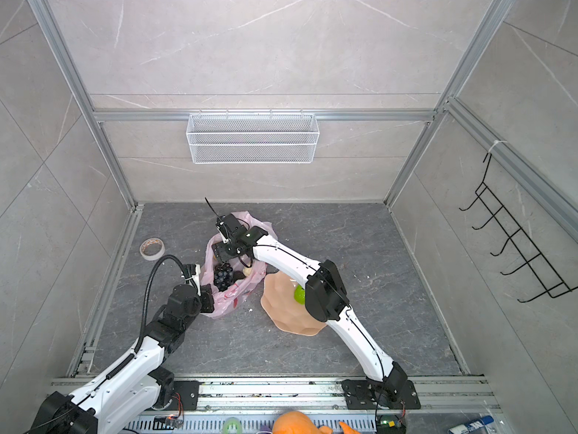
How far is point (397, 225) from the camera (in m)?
1.215
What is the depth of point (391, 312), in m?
0.911
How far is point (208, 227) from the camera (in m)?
1.146
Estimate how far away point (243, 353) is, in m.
0.827
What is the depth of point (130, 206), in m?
1.246
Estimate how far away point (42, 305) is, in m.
0.745
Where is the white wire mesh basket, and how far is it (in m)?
(212, 142), 0.956 m
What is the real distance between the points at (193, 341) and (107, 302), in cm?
35.6
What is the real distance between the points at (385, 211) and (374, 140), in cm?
34.9
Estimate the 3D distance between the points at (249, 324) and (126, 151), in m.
0.804
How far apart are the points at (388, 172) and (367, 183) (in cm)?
8.9
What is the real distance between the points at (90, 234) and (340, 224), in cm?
97.9
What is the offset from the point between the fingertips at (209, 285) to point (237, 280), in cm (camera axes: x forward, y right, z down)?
-1.1, 9.0, -1.6
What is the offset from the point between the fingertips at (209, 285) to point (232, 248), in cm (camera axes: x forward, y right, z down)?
-3.2, 7.7, -11.9
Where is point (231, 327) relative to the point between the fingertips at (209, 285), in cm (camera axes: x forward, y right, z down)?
1.8, 7.1, 14.1
